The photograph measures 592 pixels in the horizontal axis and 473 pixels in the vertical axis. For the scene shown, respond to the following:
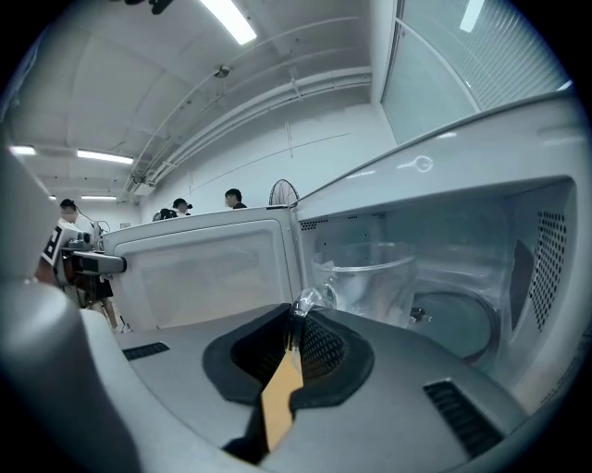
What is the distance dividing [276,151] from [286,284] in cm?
218.1

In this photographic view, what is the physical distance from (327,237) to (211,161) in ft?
10.286

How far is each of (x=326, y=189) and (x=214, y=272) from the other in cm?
20.4

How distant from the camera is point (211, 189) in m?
2.443

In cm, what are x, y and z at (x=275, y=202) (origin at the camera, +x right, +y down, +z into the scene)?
(-25.9, -42.9, 199.8)

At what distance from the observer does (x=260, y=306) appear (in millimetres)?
231

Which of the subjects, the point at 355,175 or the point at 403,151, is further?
the point at 355,175

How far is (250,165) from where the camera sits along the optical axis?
2130 mm

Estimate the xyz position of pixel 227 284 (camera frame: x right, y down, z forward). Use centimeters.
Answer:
(-10.8, 8.5, 21.0)

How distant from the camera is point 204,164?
251.8 centimetres

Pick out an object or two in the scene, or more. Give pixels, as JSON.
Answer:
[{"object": "cup", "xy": [371, 277]}]

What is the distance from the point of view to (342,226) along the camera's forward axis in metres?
0.295

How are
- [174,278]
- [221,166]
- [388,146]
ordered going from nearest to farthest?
[174,278] → [388,146] → [221,166]

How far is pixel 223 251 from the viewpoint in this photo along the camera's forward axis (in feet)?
0.680

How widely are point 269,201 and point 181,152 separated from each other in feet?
7.011

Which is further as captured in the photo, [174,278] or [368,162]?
[174,278]

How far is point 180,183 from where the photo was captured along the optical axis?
114.11 inches

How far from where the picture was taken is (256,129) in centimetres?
206.4
